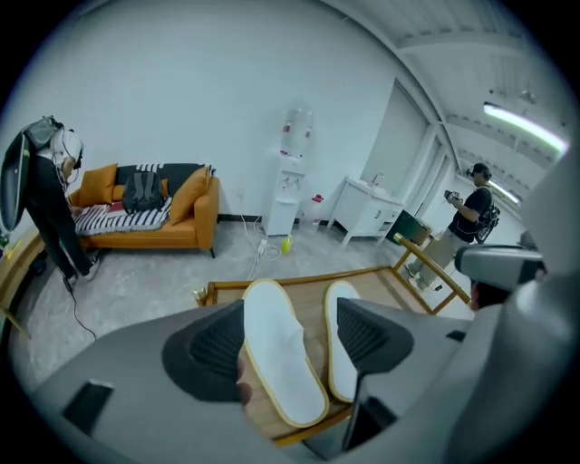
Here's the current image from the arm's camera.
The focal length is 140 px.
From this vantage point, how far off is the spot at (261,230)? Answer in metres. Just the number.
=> 1.60
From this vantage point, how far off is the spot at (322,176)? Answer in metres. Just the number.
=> 1.59
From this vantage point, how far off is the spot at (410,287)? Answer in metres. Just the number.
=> 0.40
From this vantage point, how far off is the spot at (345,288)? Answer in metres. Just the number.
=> 0.34
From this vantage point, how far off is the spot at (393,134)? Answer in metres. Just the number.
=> 1.53
